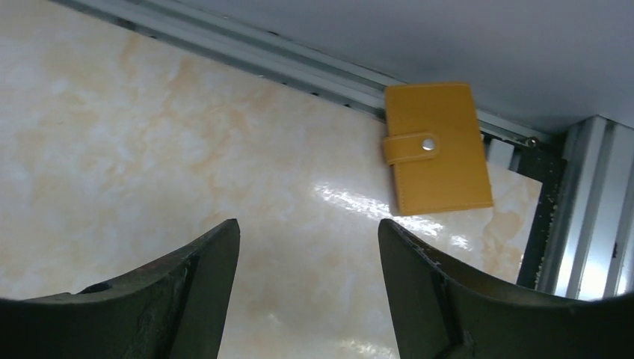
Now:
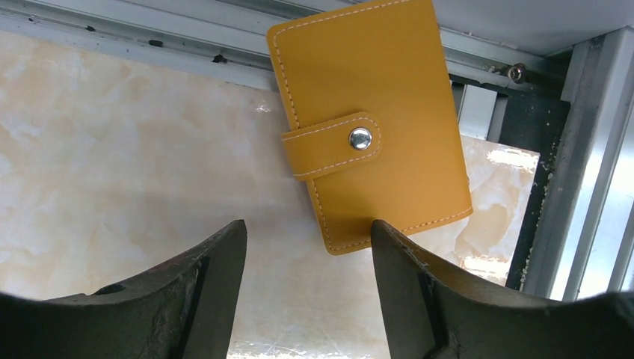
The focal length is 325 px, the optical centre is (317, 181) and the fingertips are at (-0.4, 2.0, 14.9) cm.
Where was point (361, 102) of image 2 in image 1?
[430, 127]
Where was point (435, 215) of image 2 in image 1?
[470, 200]
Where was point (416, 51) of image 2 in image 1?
[461, 108]
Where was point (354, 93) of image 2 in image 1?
[426, 122]
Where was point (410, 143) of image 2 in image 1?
[455, 154]
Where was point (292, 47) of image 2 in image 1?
[396, 97]
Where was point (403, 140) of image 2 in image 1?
[451, 152]
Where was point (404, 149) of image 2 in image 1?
[451, 157]
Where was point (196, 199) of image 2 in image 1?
[327, 171]
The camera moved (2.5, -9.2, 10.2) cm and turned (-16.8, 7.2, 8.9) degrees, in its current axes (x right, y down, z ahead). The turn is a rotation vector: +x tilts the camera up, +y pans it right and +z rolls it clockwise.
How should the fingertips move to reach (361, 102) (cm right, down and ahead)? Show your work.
Match in image 1: (430, 127)
Lens distortion: small
Corrected for the turn = (430, 127) rotated by (16.8, -7.2, -8.9) degrees = (377, 9)
Shift in y = 9 − 102 = -93 px
Pixels from centre = 9 − 181 = -172 px
Depth = (focal length × move down − pixels from centre × move ahead) ÷ shift = (325 × (-9.2) − (-172) × 10.2) ÷ (-93) = (-2990 − (-1754.4)) ÷ (-93) = -1235.6 ÷ (-93) = 13.3 cm
Right of the camera = (x − centre x) × depth ÷ focal length = (361 − 317) × 13.3 ÷ 325 = 1.8 cm
Down from the camera = (y − centre y) × depth ÷ focal length = (102 − 181) × 13.3 ÷ 325 = -3.2 cm
From the fingertips = (right, down, depth) − fingertips = (1.8, -3.2, 13.3) − (-0.4, 2.0, 14.9) = (2.2, -5.2, -1.6) cm
If I closed now, would that point be between the fingertips? no
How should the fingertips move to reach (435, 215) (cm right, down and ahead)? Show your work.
Match in image 1: (470, 200)
Lens distortion: small
Corrected for the turn = (470, 200) rotated by (16.8, -7.2, -8.9) degrees = (421, 84)
Shift in y = 84 − 215 = -131 px
Pixels from centre = 84 − 181 = -97 px
Depth = (focal length × move down − pixels from centre × move ahead) ÷ shift = (325 × (-9.2) − (-97) × 10.2) ÷ (-131) = (-2990 − (-989.4)) ÷ (-131) = -2000.6 ÷ (-131) = 15.3 cm
Right of the camera = (x − centre x) × depth ÷ focal length = (435 − 317) × 15.3 ÷ 325 = 5.6 cm
Down from the camera = (y − centre y) × depth ÷ focal length = (215 − 181) × 15.3 ÷ 325 = 1.6 cm
From the fingertips = (right, down, depth) − fingertips = (5.6, 1.6, 15.3) − (-0.4, 2.0, 14.9) = (6.0, -0.4, 0.4) cm
If I closed now, would that point be between the fingertips? no
